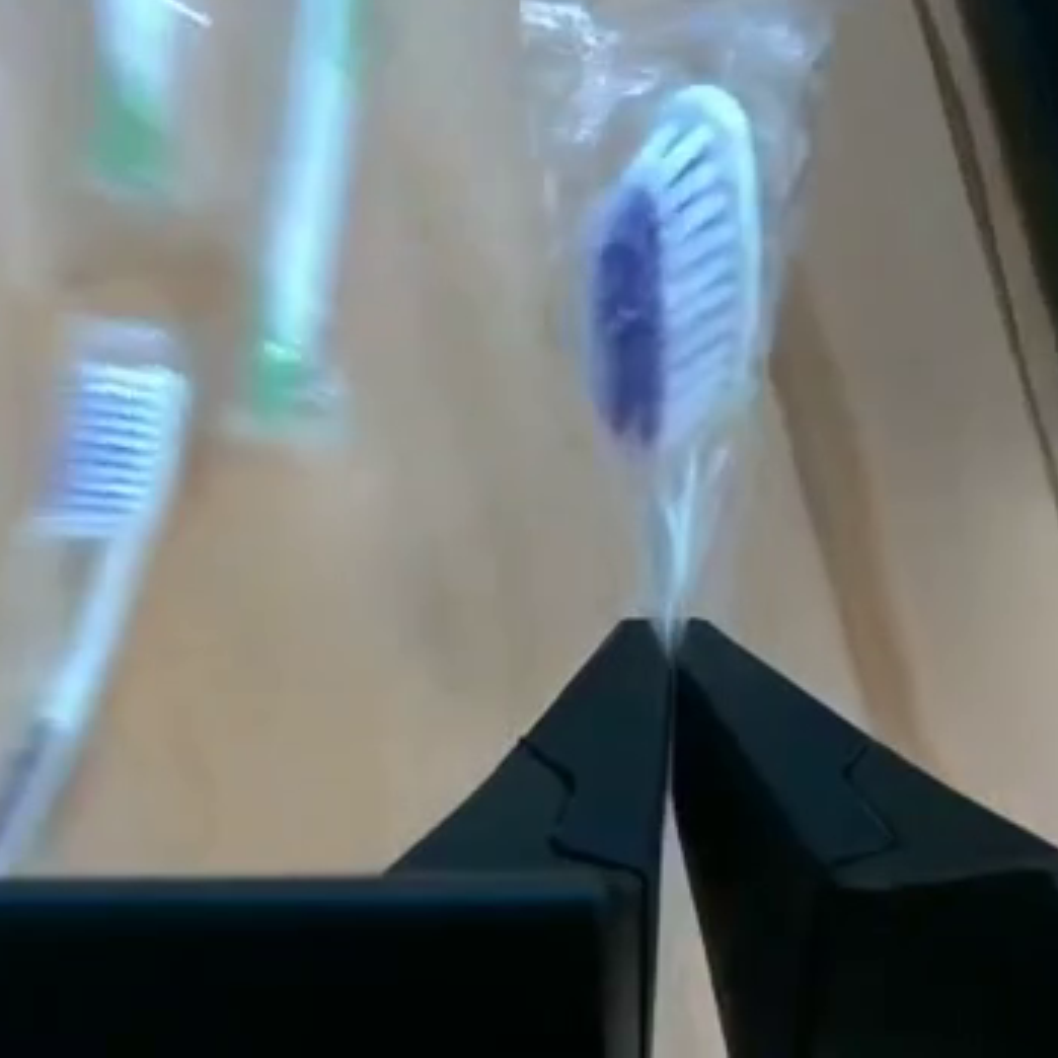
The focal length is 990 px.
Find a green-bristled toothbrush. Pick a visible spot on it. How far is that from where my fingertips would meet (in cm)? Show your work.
Where the fingertips would meet: pixel (684, 669), depth ≈ 10.9 cm
Green-bristled toothbrush: pixel (293, 384), depth ≈ 18.8 cm
Forward = object depth − fingertip depth = 18.8 − 10.9 = 7.9 cm
Right of the fingertips ≈ -6.6 cm
Down from the fingertips ≈ -4.1 cm
Distance = √(forward² + right² + down²) = √(7.9² + (-6.6)² + (-4.1)²) = 11.1 cm
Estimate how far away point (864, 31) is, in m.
0.185
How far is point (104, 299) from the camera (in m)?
0.186
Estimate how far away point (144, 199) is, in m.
0.185
